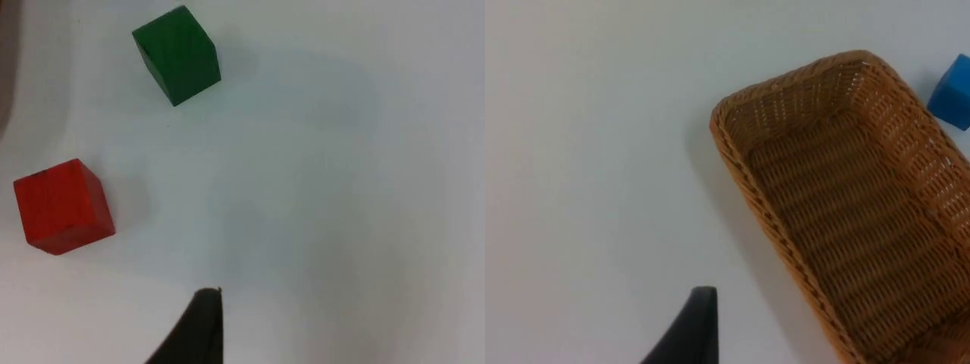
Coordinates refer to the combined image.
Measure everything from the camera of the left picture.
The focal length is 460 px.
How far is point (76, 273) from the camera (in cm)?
36.2
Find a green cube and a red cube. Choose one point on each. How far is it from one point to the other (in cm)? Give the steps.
Green cube: pixel (177, 55), depth ≈ 36.0 cm
Red cube: pixel (61, 205), depth ≈ 32.8 cm
Difference across the image ≈ 13.9 cm
Depth difference = 36.0 - 32.8 = 3.2 cm
Straight-line distance = √(difference across the image² + depth difference²) = √(13.9² + 3.2²) = 14.3 cm
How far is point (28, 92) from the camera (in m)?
0.414
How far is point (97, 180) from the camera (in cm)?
37.4
